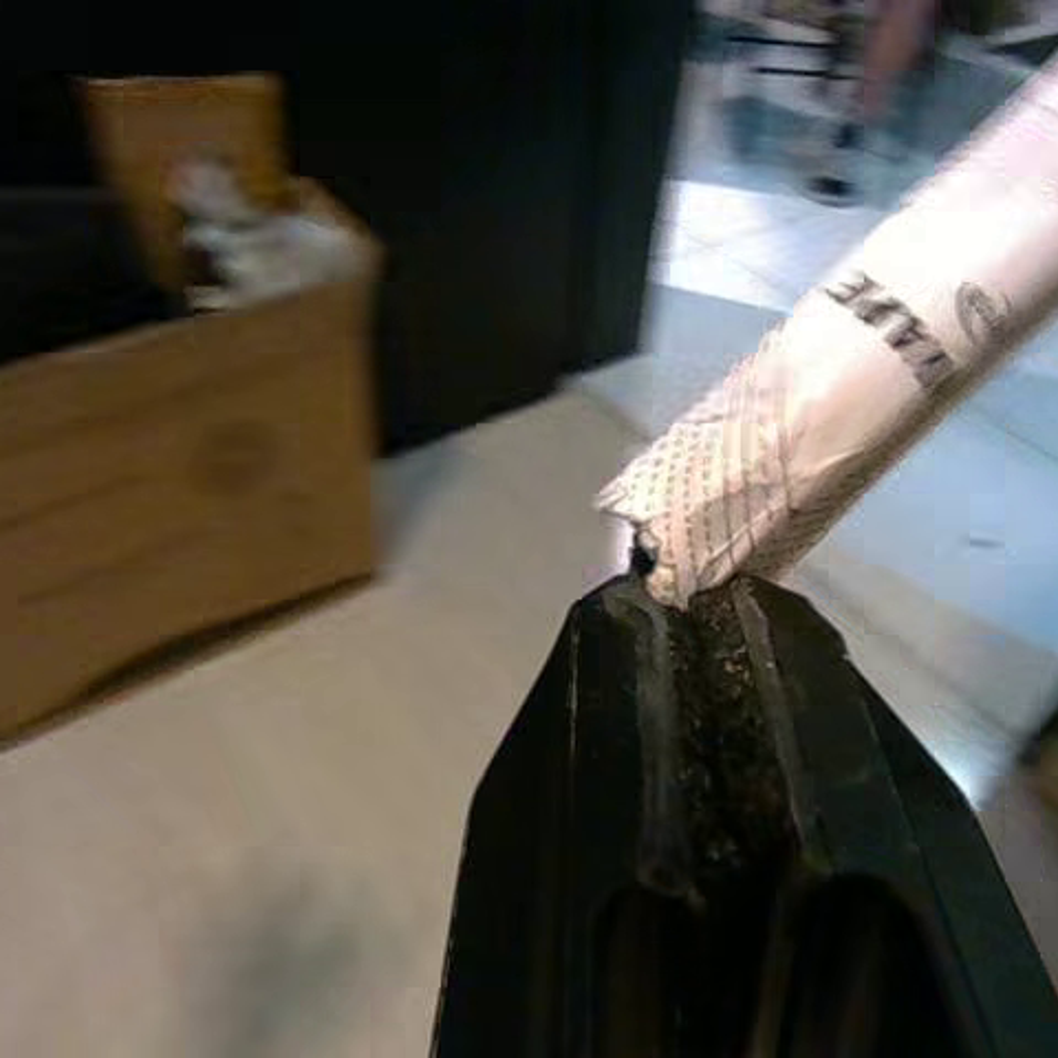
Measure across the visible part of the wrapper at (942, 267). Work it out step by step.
Physical size ≈ 2.2 cm
Edge pixels: (892, 213), (1017, 349)
Apparent size = √((1017 − 892)² + (349 − 213)²) = 185 px
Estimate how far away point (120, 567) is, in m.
0.780
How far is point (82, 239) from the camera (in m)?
0.713
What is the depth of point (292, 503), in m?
0.841
